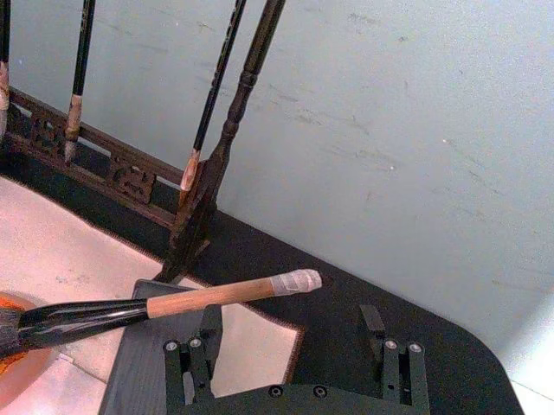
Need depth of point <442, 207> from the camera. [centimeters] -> 41.6 centimeters
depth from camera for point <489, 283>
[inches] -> 17.0 inches
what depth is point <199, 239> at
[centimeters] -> 33.7 centimeters
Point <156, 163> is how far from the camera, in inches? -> 12.2 inches
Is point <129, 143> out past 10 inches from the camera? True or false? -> True
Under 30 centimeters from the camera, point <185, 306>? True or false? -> True
